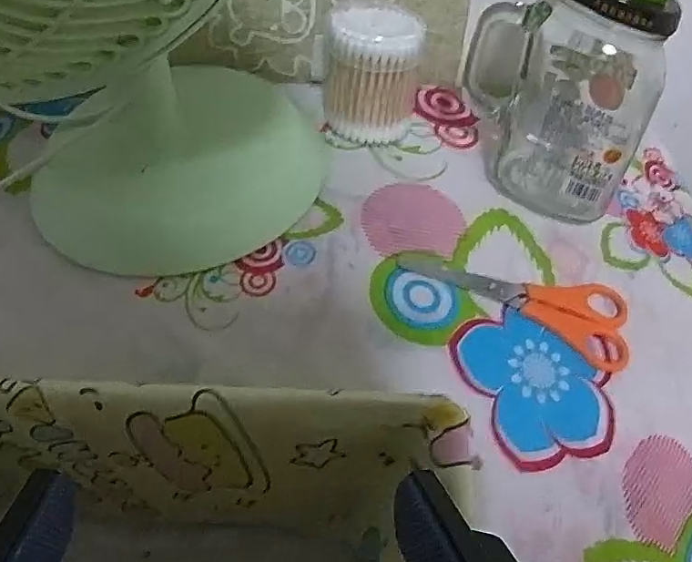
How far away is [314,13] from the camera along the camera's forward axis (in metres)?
0.35

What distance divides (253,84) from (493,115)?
148 mm

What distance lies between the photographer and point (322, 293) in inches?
10.53

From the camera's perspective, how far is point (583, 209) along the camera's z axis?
0.30 meters

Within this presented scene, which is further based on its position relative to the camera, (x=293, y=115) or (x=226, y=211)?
(x=293, y=115)

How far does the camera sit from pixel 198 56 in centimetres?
36.4

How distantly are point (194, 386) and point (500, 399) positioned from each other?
158 millimetres

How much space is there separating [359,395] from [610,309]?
0.679 ft

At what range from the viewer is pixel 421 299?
0.27 m

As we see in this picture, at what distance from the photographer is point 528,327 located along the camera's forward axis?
0.873 ft

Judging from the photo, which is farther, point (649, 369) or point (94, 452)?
point (649, 369)

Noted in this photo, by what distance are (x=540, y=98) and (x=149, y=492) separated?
0.828 ft

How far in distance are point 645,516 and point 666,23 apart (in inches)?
8.70

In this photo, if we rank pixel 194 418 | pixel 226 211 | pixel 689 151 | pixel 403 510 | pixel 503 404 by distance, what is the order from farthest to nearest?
pixel 689 151 > pixel 226 211 > pixel 503 404 > pixel 194 418 > pixel 403 510

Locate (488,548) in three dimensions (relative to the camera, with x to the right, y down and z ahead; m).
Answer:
(0.025, 0.042, 0.082)

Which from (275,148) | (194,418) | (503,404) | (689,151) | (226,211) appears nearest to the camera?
(194,418)

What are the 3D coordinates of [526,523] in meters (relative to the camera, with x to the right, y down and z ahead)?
(0.078, 0.095, 0.206)

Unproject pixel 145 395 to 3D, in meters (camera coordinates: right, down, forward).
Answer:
(-0.046, 0.026, 0.122)

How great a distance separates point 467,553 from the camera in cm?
8.0

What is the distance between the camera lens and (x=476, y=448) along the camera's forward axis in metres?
0.23

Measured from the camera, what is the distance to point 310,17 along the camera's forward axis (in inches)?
13.90

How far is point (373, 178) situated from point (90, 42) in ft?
0.64
